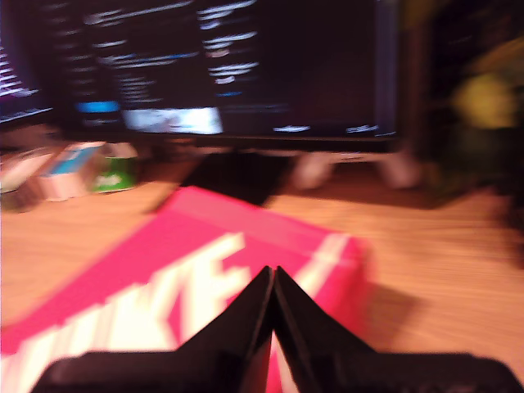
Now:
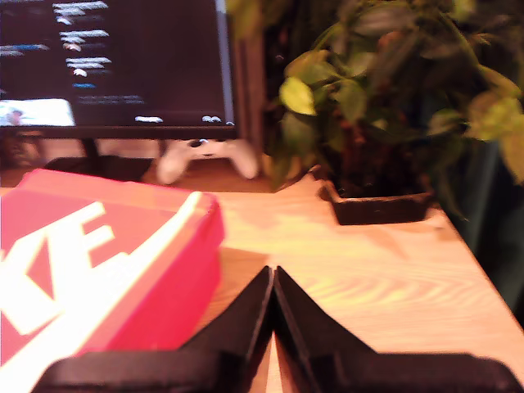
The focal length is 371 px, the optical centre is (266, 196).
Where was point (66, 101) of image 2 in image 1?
[211, 110]
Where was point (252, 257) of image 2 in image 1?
[404, 301]
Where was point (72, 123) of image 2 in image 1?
[220, 129]
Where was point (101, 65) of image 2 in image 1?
[245, 71]
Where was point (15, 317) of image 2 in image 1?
hidden
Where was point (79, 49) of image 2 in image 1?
[222, 56]
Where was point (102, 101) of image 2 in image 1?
[245, 110]
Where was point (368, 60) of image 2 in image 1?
out of view
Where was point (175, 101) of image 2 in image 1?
[320, 109]
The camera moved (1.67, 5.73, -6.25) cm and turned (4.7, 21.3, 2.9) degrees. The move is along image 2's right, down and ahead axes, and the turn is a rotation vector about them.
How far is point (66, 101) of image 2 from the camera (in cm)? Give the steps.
Same point in image 1: (211, 110)
Lens distortion: small
Without the rotation = (211, 110) rotated by (-4.7, -21.3, -2.9) degrees = (52, 139)
Disparity in y = 139 − 101 = 38 px
Pixels from centre = 139 − 196 = -57 px
Depth = (focal length × move down − pixels from centre × move ahead) ÷ disparity = (371 × 5.73 − (-57) × (-6.25)) ÷ 38 = (2125.83 − 356.25) ÷ 38 = 1769.58 ÷ 38 = 46.6 cm
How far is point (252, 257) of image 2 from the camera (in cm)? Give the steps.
Same point in image 1: (404, 301)
Lens distortion: small
Without the rotation = (404, 301) rotated by (-4.7, -21.3, -2.9) degrees = (267, 323)
Disparity in y = 323 − 257 = 66 px
Pixels from centre = 323 − 196 = 127 px
Depth = (focal length × move down − pixels from centre × move ahead) ÷ disparity = (371 × 5.73 − 127 × (-6.25)) ÷ 66 = (2125.83 − (-793.75)) ÷ 66 = 2919.58 ÷ 66 = 44.2 cm
